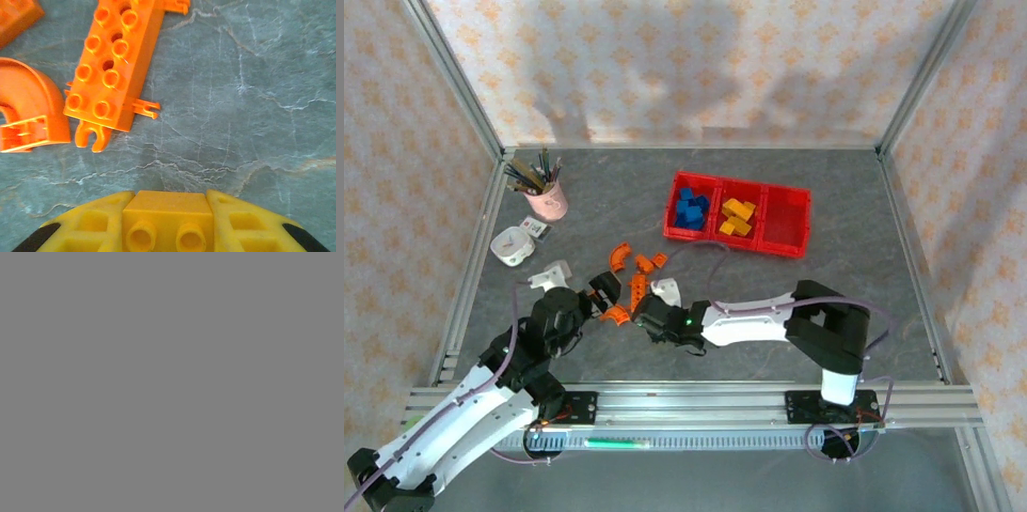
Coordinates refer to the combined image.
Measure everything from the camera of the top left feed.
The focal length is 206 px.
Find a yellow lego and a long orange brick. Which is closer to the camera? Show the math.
Yellow lego: at (168, 217), depth: about 6.8 cm
Long orange brick: at (116, 63), depth: about 10.6 cm
Comparison: 6.8 < 10.6
Closer to the camera: yellow lego
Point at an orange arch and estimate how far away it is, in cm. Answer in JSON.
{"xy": [29, 105], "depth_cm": 12.2}
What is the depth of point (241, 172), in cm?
10.6
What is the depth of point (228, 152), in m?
0.108
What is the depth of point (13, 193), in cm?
13.0
